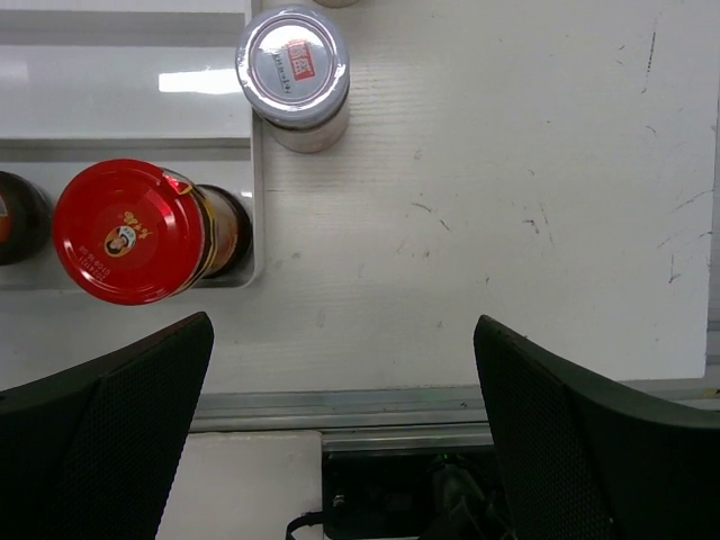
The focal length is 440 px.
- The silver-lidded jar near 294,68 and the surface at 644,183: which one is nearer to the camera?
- Closer: the silver-lidded jar near 294,68
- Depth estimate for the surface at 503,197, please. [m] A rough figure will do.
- It's 0.34 metres away.
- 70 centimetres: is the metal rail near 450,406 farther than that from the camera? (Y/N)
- N
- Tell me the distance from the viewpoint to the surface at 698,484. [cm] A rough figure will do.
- 5 centimetres from the camera.
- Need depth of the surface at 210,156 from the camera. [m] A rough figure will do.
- Its depth is about 0.32 metres.
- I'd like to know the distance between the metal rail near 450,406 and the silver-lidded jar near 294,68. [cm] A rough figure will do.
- The distance is about 27 centimetres.
